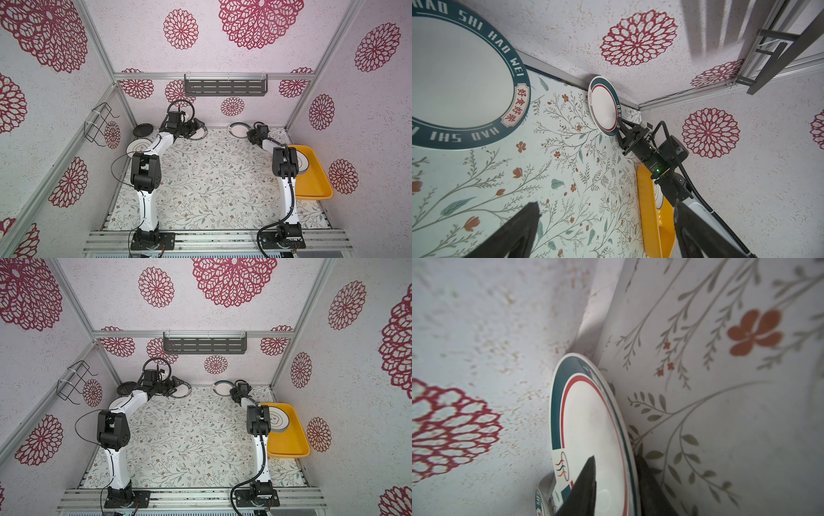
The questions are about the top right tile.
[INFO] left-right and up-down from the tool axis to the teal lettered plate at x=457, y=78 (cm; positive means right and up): -19.7, 5.8
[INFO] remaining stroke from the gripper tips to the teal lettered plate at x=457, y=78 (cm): 14.1
